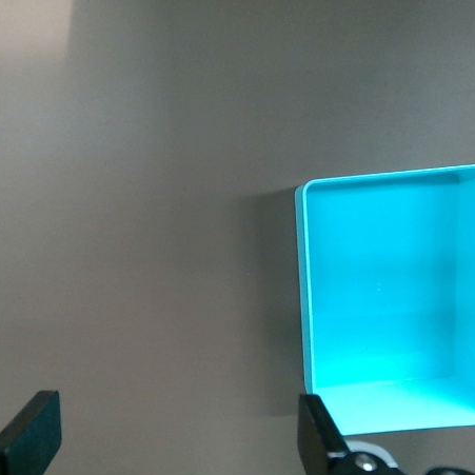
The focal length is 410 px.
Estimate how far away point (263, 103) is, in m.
0.531
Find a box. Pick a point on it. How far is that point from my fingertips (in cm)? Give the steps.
Where the fingertips would meet: pixel (183, 402), depth ≈ 16.4 cm
Box: pixel (408, 253), depth ≈ 56.3 cm
Ahead = object depth - fingertip depth = 56.3 - 16.4 = 39.9 cm
Right of the fingertips ≈ 28.5 cm
Down from the fingertips ≈ -6.1 cm
Total distance = sqrt(ahead^2 + right^2 + down^2) = sqrt(39.9^2 + 28.5^2 + (-6.1)^2) = 49.4 cm
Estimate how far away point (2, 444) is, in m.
0.115
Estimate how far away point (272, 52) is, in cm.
51.9
